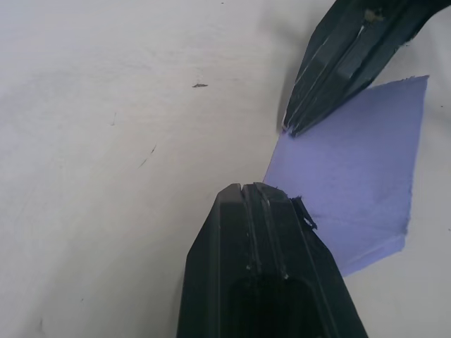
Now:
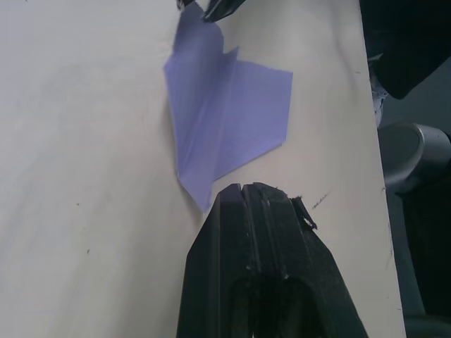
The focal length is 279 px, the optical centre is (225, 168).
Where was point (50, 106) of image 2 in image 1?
[13, 109]
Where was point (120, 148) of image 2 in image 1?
[98, 190]
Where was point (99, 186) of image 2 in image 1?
[42, 262]
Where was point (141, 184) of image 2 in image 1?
[119, 269]
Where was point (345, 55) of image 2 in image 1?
out of view
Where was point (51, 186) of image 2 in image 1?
out of view
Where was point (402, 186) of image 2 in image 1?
out of view
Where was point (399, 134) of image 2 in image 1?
out of view
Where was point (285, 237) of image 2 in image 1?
on the gripper
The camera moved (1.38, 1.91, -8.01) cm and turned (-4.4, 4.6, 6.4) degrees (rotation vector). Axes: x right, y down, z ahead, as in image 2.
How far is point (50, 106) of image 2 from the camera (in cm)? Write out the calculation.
In image 1: (13, 109)
Lens distortion: too large to triangulate
Depth ~ 19.8 cm
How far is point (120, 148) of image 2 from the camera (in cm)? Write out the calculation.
In image 1: (98, 190)
Lens distortion: small
Corrected for the turn = (98, 190) rotated by (4.4, -4.6, -6.4) degrees = (73, 185)
Parallax in x = 73 - 120 = -47 px
Pixels from centre = 73 - 225 = -152 px
Depth = (focal length * move right - pixels from centre * move ahead) / parallax = (279 * 1.38 - (-152) * (-8.01)) / (-47) = (385.02 - 1217.52) / (-47) = -832.5 / (-47) = 17.7 cm
